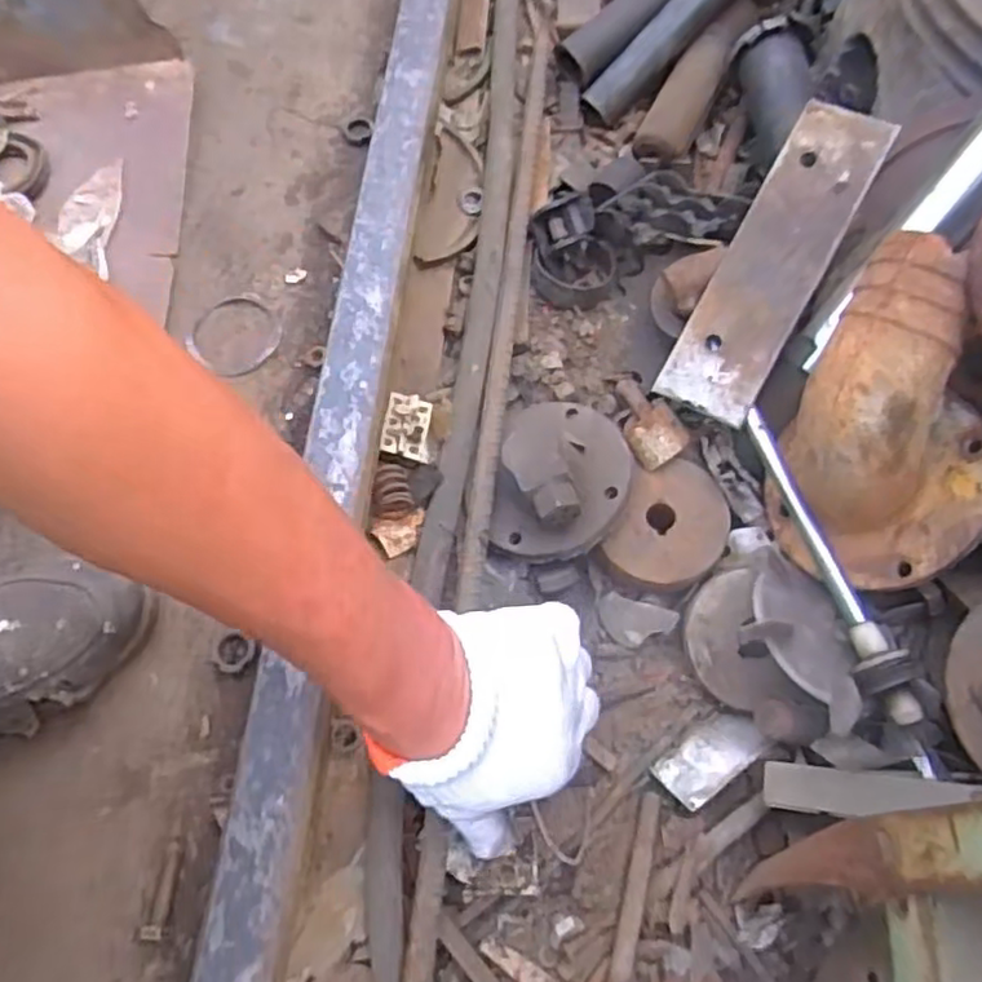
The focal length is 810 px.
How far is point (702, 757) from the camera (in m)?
0.47
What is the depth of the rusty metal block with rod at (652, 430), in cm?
53.3
